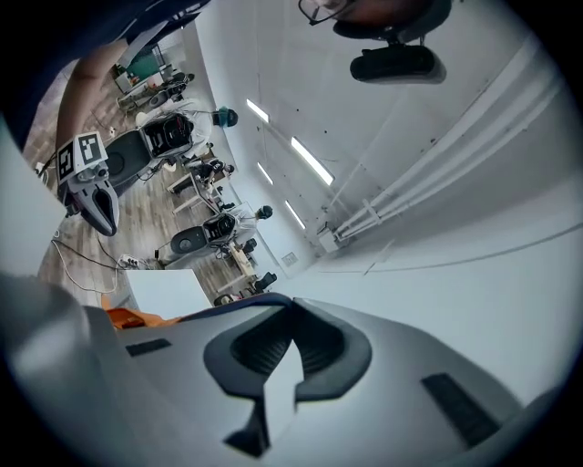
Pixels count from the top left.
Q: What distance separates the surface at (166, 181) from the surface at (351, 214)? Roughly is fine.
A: around 4.6 m
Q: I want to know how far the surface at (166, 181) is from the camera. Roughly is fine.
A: around 2.6 m
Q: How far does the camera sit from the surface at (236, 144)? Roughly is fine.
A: around 4.8 m
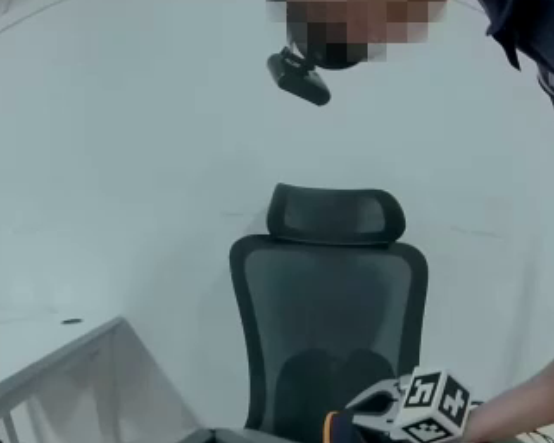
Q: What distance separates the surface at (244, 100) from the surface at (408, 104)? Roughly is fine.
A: around 0.5 m
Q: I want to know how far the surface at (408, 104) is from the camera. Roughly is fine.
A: around 0.9 m
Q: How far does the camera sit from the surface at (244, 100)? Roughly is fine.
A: around 0.8 m
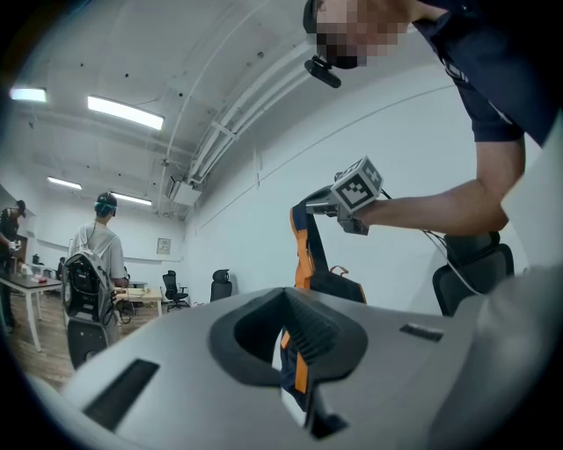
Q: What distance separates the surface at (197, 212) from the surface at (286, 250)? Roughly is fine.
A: around 3.1 m
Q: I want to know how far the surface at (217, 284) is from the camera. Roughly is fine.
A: around 1.5 m
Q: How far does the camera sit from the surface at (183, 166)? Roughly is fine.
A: around 2.3 m
